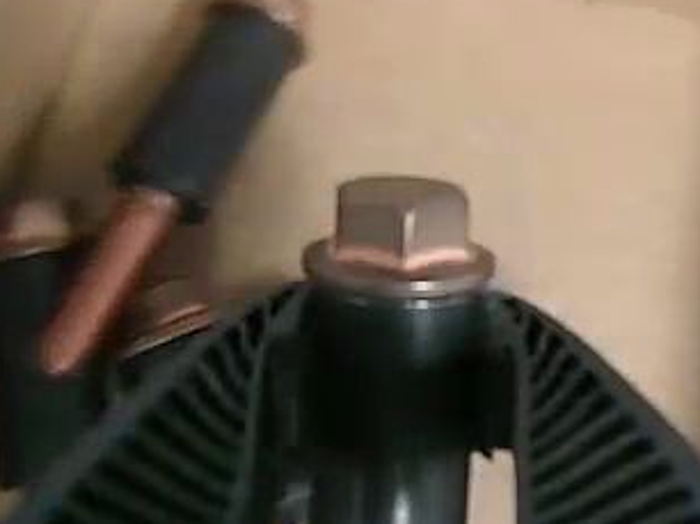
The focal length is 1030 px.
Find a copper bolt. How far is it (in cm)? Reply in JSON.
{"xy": [145, 213], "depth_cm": 16.8}
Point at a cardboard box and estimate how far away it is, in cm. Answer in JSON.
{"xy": [698, 72], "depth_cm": 21.1}
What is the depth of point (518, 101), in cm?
20.4
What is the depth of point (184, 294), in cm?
17.4
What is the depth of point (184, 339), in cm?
16.6
